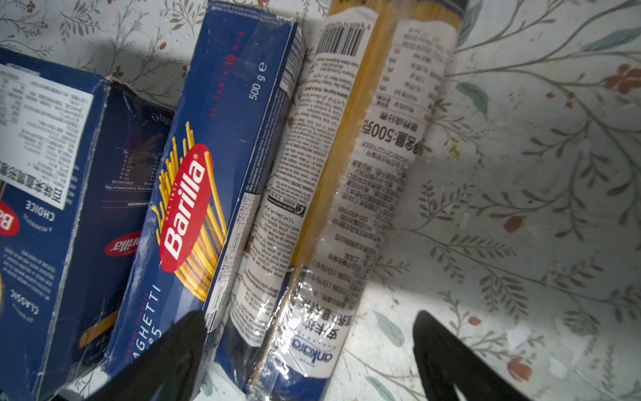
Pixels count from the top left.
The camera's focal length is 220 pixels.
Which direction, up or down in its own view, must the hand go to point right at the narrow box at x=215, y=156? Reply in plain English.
To be aimed dead at the narrow box at x=215, y=156, I should move in my camera view up.
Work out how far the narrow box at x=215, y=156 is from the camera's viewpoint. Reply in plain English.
The range from the camera to the narrow box at x=215, y=156 is 145 millimeters.
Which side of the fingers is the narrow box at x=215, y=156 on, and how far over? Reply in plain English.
The lateral offset of the narrow box at x=215, y=156 from the gripper fingertips is 58 millimeters to the left.
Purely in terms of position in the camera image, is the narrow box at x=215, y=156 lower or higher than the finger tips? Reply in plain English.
The narrow box at x=215, y=156 is higher in the camera image.
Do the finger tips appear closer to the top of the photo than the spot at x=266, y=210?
No.
